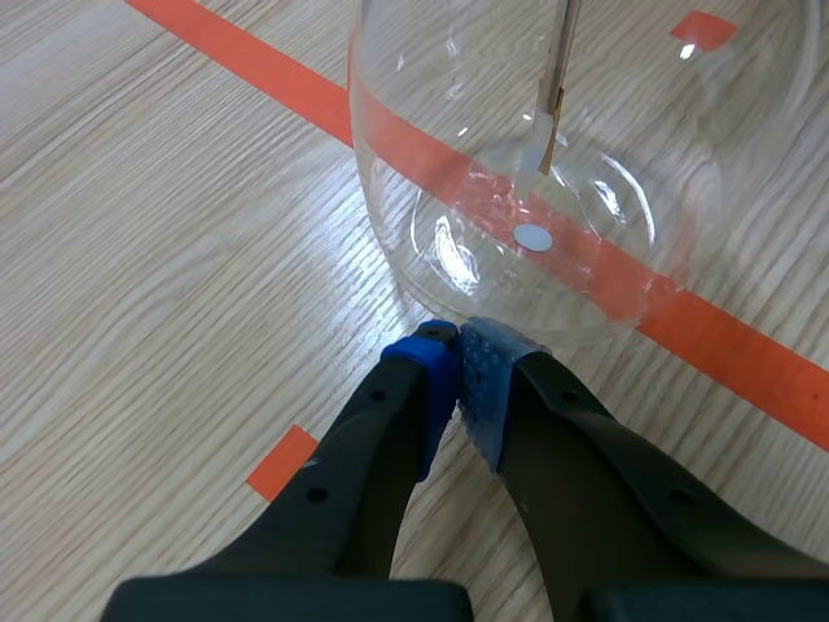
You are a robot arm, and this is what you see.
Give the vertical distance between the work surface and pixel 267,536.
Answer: Around 76 millimeters
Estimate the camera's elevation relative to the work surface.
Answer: Around 137 millimeters
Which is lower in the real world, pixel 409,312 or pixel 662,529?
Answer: Pixel 409,312
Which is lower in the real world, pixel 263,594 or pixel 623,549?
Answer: Pixel 623,549
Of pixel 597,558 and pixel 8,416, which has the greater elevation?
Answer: Pixel 597,558
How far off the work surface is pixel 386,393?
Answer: Around 51 millimeters
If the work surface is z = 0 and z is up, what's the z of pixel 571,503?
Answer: Around 48 millimeters
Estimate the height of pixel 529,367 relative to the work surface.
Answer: Around 45 millimeters
